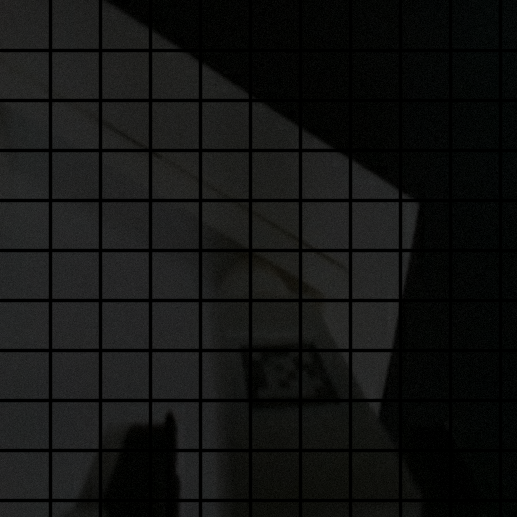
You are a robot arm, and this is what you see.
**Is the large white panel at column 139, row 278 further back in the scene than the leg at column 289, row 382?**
yes

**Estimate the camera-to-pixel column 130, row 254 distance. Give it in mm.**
143 mm

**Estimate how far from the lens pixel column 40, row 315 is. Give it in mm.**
142 mm

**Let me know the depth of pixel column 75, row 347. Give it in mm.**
144 mm

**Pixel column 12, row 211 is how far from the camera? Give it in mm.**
138 mm

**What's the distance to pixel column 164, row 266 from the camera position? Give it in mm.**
145 mm

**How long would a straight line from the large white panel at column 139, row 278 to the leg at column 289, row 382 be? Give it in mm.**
90 mm

